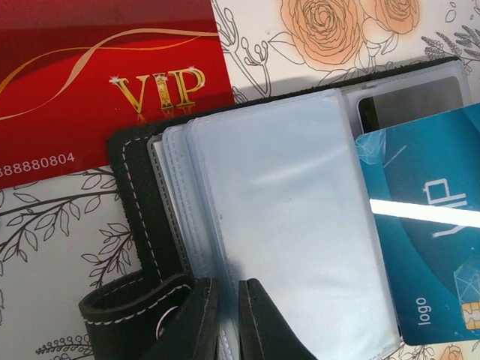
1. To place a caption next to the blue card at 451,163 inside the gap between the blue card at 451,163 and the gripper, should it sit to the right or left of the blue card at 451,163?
left
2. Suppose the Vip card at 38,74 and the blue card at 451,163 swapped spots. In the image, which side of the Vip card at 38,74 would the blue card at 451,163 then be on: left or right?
left
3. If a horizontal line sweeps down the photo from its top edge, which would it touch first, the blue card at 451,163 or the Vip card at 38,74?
the Vip card
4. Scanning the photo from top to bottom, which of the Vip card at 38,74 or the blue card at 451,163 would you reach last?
the blue card
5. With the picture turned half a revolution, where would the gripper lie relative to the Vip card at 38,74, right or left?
left
